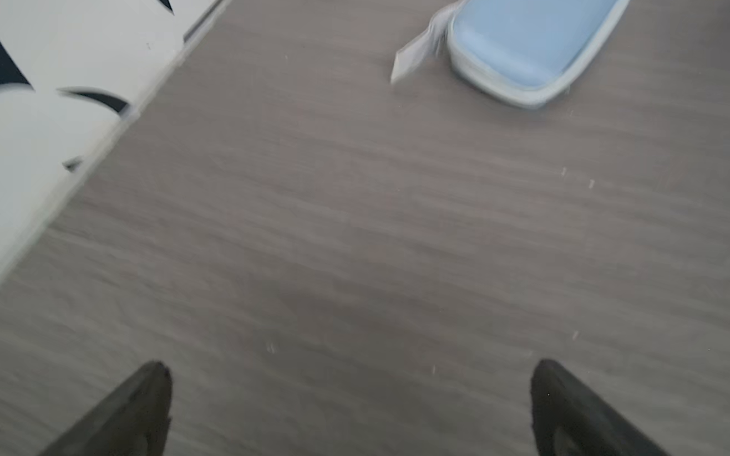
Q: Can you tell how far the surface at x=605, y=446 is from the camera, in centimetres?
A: I'd estimate 7.8 centimetres.
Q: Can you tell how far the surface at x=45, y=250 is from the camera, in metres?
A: 0.191 metres.
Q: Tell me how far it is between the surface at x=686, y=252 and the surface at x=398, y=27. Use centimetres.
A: About 22.7 centimetres, straight-line.
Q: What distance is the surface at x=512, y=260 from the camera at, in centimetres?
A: That's 19.6 centimetres.
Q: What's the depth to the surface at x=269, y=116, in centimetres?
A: The depth is 23.9 centimetres.
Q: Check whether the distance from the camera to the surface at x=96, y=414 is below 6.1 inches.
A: Yes
